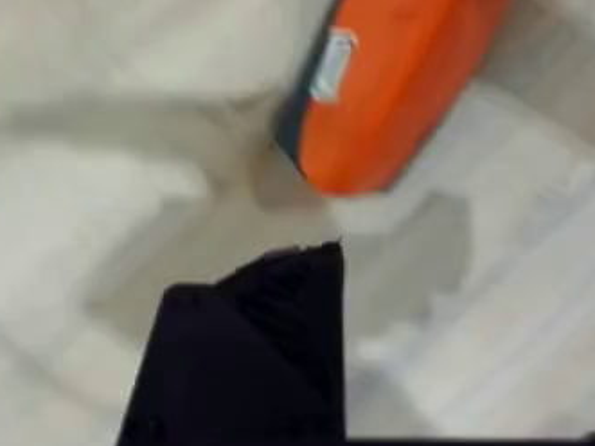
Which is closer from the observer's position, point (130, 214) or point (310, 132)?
point (310, 132)

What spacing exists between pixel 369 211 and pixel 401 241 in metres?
0.029

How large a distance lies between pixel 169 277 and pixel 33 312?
0.075 m

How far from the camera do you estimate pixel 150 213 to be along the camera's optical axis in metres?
0.378

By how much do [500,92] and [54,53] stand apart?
0.867ft

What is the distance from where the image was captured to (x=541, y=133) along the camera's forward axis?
0.414 metres

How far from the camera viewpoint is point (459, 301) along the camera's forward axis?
0.414 meters

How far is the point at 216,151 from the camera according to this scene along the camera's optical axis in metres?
0.382

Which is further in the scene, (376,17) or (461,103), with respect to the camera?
(461,103)

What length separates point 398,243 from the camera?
40.4 centimetres

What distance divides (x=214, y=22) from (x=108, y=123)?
0.083m

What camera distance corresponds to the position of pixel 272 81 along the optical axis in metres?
0.384

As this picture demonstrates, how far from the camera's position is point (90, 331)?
0.378 metres

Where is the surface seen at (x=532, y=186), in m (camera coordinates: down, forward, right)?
(-0.024, 0.416, 0.154)

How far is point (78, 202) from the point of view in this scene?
372 mm

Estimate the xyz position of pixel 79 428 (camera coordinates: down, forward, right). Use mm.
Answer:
(116, 381, -122)

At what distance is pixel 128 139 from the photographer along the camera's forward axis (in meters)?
0.374

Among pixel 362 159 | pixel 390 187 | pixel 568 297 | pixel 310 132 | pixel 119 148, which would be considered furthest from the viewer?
pixel 568 297

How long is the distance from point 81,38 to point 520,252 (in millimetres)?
294

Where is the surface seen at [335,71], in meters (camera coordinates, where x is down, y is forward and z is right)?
(-0.079, 0.340, 0.020)

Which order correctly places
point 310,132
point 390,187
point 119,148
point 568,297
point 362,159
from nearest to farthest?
point 362,159 → point 310,132 → point 119,148 → point 390,187 → point 568,297

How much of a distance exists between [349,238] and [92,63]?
176 mm

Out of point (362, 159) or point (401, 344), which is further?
point (401, 344)
